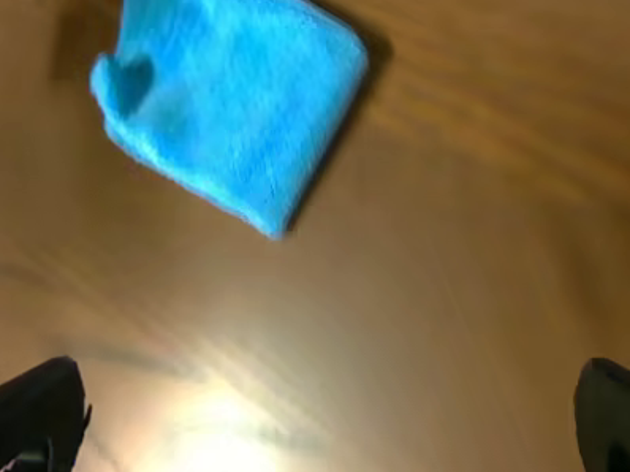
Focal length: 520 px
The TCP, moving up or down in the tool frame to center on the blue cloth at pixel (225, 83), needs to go 0.4 inches up.
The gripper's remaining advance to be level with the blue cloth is 9.8 inches.
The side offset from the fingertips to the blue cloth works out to 2.4 inches to the left.
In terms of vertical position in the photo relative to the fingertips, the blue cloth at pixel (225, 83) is further up.
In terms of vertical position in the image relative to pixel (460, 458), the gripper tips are further up.
